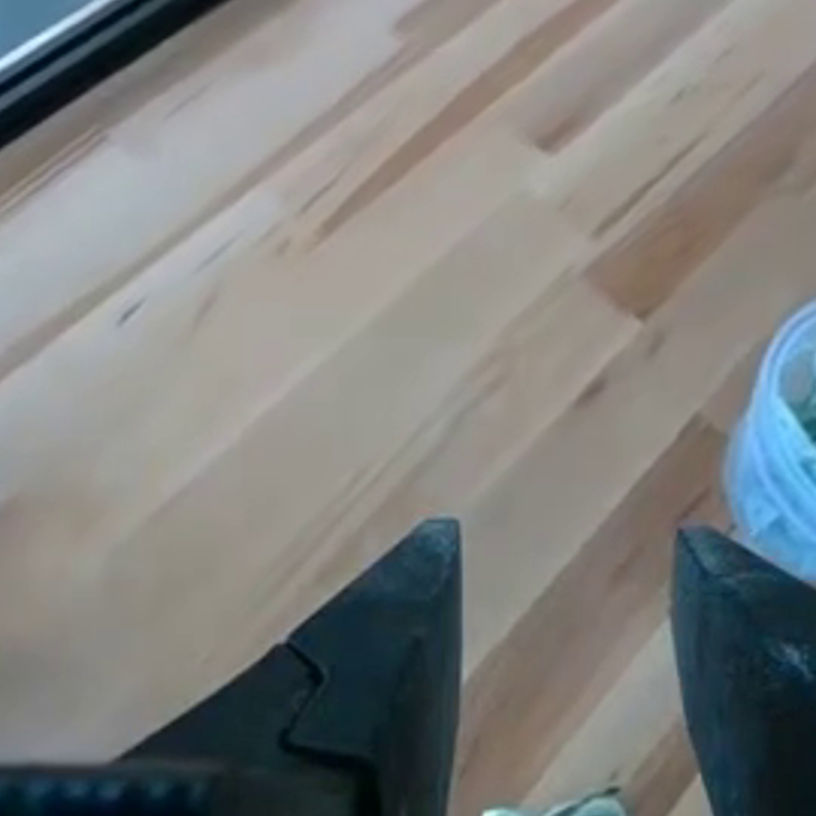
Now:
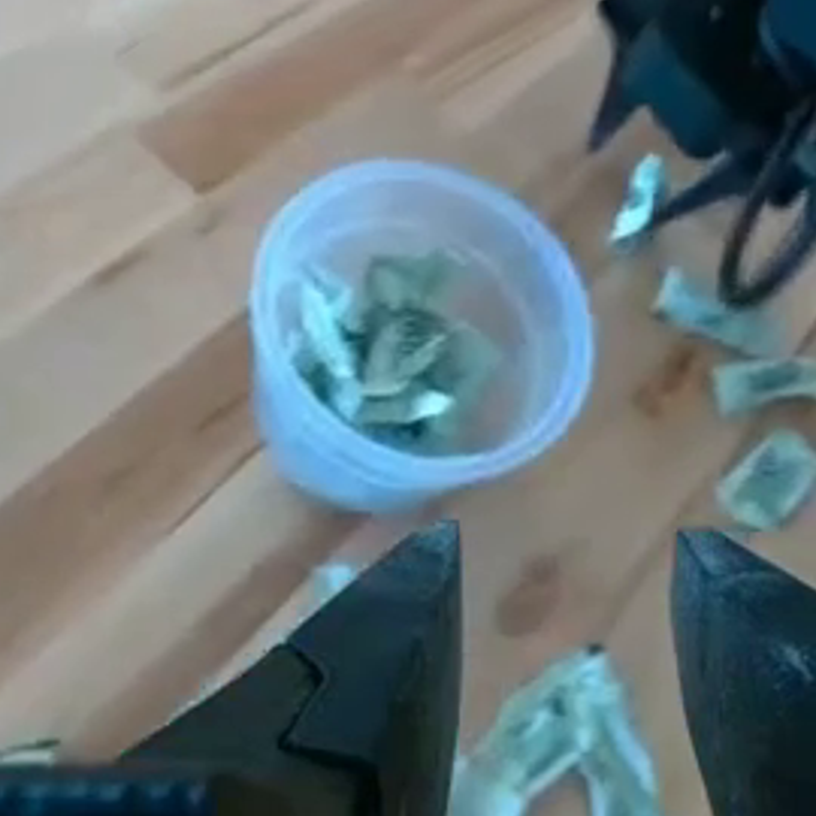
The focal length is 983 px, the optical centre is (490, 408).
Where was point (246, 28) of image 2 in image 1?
[650, 171]
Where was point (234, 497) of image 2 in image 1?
hidden
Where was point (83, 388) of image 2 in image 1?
[583, 496]
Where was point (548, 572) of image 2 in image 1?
out of view
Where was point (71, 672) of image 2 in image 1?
[615, 733]
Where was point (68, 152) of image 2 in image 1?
[535, 300]
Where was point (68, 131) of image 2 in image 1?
[531, 282]
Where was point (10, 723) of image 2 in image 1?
[578, 776]
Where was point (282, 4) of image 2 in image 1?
[674, 145]
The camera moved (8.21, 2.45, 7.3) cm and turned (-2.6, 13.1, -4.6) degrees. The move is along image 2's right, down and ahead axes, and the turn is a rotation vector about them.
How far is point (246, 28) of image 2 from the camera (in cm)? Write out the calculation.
In image 1: (650, 171)
Lens distortion: small
With the camera's turn undone = (650, 171) rotated by (2.6, -13.1, 4.6) degrees = (445, 131)
Parallax in x = 445 - 246 = 199 px
Pixels from centre = 445 - 490 = -45 px
Depth = (focal length * move right - pixels from centre * move ahead) / parallax = (983 * 8.21 - (-45) * 7.3) / 199 = (8070.43 - (-328.5)) / 199 = 8398.93 / 199 = 42.2 cm
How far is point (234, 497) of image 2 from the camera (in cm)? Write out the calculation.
In image 1: hidden, so can't triangulate
Depth ≈ 33.9 cm
